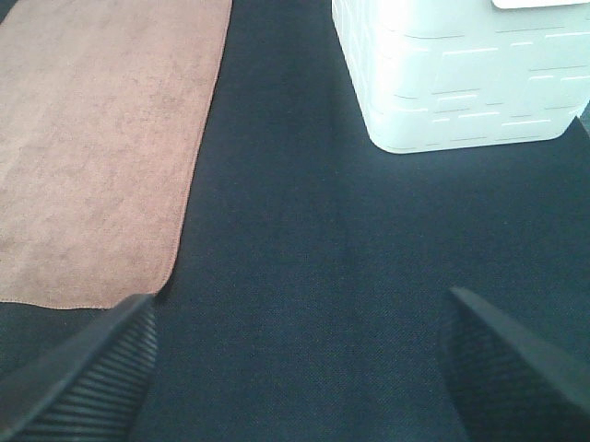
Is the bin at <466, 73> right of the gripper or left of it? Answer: right
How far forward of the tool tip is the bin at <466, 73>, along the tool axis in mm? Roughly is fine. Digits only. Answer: 314
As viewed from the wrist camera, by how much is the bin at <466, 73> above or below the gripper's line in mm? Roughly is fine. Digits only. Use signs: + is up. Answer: +36
